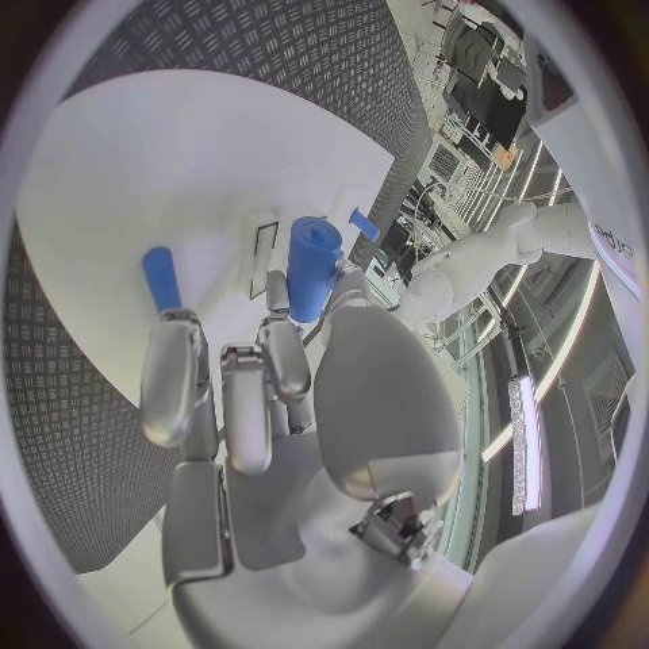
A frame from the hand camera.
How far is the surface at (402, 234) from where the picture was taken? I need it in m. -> The depth is 1.537 meters.
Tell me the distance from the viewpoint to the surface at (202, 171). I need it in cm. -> 6.4 centimeters or so.
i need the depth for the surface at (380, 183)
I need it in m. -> It's roughly 0.259 meters from the lens.
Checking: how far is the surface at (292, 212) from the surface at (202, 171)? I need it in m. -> Straight line: 0.082 meters.
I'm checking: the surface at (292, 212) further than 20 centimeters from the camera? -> no
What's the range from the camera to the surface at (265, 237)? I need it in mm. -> It's about 113 millimeters away.
